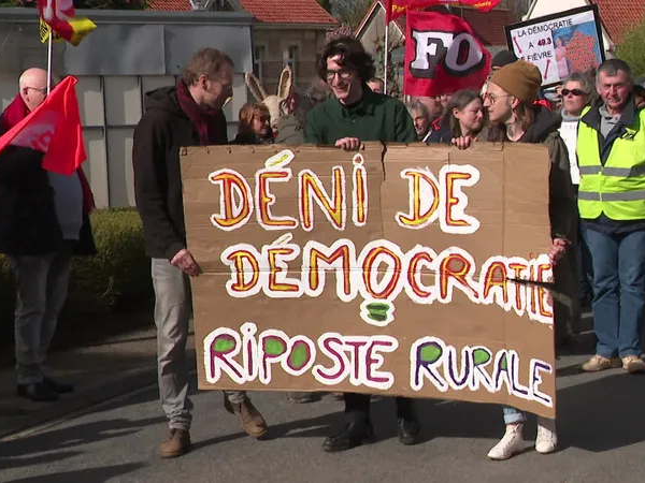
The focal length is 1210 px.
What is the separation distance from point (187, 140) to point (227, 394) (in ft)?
4.62

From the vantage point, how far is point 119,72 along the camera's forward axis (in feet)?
44.1

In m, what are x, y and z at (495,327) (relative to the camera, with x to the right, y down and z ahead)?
(0.80, 0.40, 5.59)

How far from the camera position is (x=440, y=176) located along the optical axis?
18.3 feet

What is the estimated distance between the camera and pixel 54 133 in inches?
258

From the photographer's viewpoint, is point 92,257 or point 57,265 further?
point 92,257

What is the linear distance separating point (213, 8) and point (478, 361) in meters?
42.7

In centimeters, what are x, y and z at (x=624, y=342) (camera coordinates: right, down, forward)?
(196, 66, 783)

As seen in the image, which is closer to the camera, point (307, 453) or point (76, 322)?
point (307, 453)

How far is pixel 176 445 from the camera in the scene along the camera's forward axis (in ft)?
19.7

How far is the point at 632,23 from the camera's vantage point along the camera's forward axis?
61.6m

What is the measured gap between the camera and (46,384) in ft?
24.0

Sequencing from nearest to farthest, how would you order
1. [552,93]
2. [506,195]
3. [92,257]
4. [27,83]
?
[506,195], [27,83], [92,257], [552,93]

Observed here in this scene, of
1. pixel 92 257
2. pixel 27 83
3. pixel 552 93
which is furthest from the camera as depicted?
pixel 552 93

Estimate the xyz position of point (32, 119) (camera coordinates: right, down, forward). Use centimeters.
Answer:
(-152, -64, 643)

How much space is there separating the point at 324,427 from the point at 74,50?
25.4 feet

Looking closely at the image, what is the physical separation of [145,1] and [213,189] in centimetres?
1650

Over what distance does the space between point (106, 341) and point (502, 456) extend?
395 cm

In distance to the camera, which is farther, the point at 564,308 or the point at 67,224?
the point at 67,224

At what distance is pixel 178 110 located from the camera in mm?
5821

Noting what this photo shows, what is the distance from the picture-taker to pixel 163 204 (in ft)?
19.1

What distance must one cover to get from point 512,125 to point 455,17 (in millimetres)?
4132

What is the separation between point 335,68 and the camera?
19.5 feet
